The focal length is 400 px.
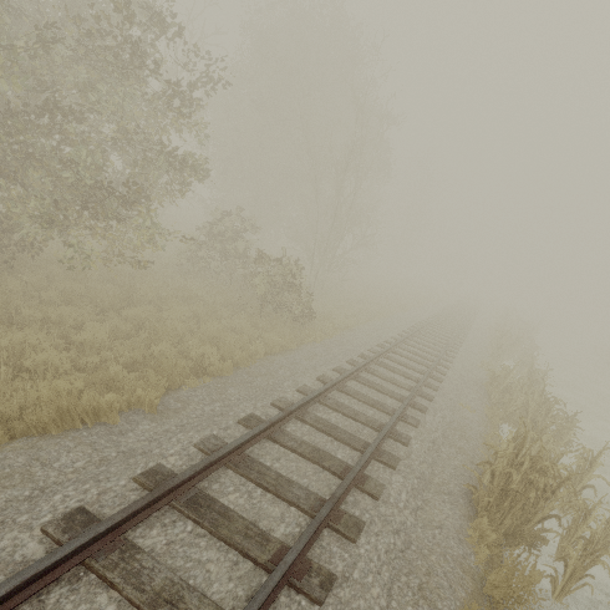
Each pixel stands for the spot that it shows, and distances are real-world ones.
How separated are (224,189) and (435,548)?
28986 mm

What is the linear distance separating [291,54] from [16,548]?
2999 cm

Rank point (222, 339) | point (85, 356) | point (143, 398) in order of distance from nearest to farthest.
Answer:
point (143, 398)
point (85, 356)
point (222, 339)

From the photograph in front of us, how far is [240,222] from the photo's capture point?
17.5 metres

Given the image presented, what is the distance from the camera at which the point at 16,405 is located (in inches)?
231

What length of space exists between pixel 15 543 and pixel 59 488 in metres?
0.82

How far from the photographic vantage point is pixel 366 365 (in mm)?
10804

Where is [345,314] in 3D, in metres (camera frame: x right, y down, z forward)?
(1.99, 0.50, 18.85)

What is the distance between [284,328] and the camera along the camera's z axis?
13445 millimetres

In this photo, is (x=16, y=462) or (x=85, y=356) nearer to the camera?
(x=16, y=462)

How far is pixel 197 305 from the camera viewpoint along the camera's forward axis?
12265 millimetres

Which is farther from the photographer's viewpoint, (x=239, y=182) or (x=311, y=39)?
(x=311, y=39)

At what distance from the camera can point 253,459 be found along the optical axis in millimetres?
5439

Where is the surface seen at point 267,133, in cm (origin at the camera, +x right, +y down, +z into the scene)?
(-225, -1076, 2686)

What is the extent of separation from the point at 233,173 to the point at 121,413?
24.4m

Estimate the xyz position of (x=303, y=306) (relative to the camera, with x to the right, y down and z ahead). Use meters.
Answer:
(0.00, 0.12, 14.31)

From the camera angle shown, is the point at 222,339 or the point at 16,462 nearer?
the point at 16,462

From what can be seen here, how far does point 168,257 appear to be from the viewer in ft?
56.0

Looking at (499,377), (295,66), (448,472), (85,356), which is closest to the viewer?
(448,472)

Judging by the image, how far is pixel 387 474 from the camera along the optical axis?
6066mm

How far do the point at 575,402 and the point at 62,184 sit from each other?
22.1 meters
